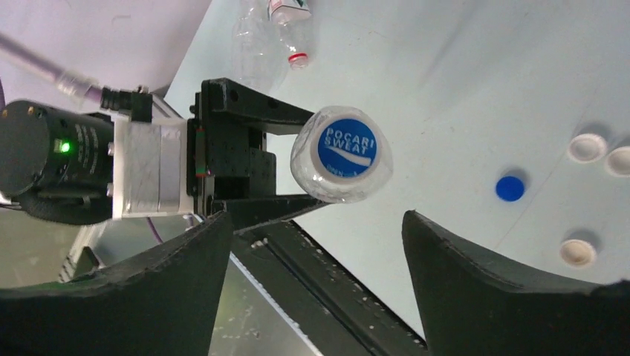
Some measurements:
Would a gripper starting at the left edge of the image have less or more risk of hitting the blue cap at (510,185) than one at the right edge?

less

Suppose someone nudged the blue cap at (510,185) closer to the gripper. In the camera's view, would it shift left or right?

left

